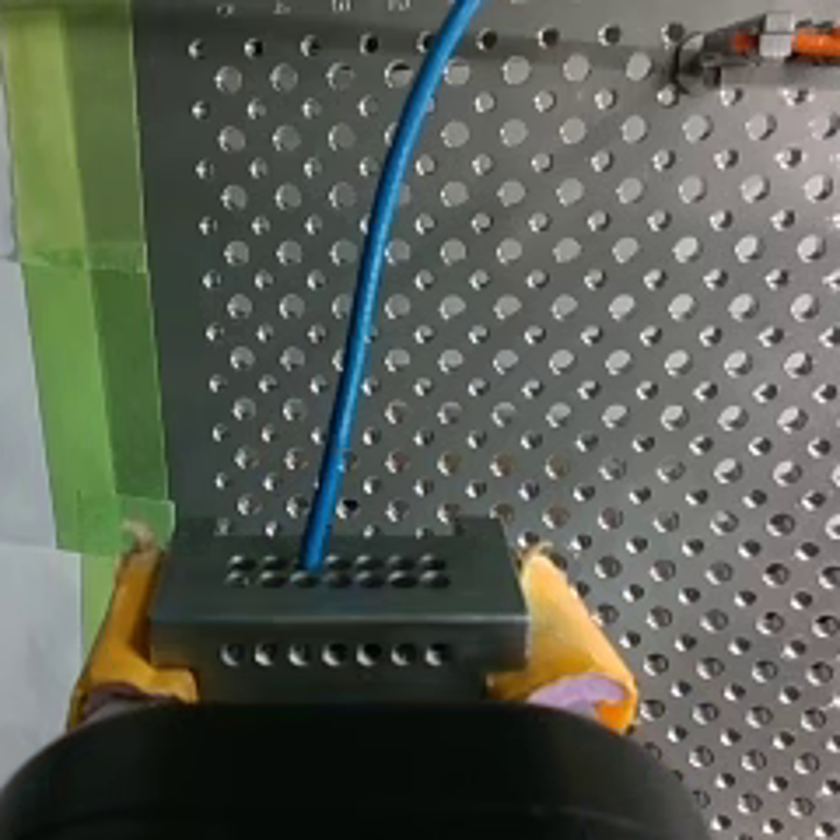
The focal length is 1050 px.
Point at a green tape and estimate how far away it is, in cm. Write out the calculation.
Pixel: (99, 316)
Edge pixels: (29, 321), (148, 311)
Size in pixels = sqrt((148 - 29)**2 + (321 - 311)**2) = 119 px
Real size ~ 4.8 cm
Depth = focal length * real size / size in pixels = 1050 * 4.8 / 119 = 42.4 cm
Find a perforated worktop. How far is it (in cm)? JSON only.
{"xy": [708, 435], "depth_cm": 38.3}
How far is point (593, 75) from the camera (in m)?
0.35
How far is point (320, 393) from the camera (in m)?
0.40
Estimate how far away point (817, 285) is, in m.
0.36
